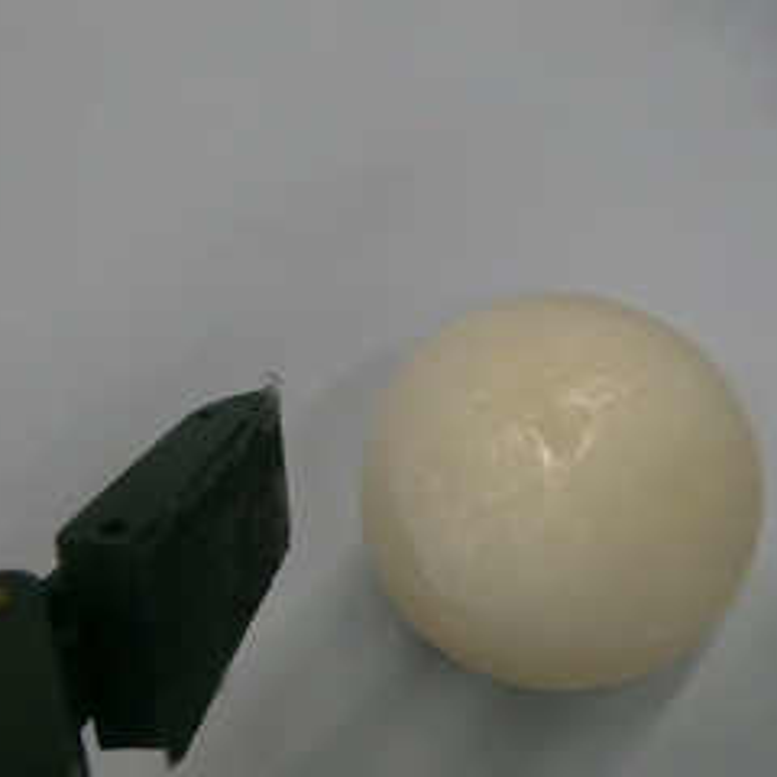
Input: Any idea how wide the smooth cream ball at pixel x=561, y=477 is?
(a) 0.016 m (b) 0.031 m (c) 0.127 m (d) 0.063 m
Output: d
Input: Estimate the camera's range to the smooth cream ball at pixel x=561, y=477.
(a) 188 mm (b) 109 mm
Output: b
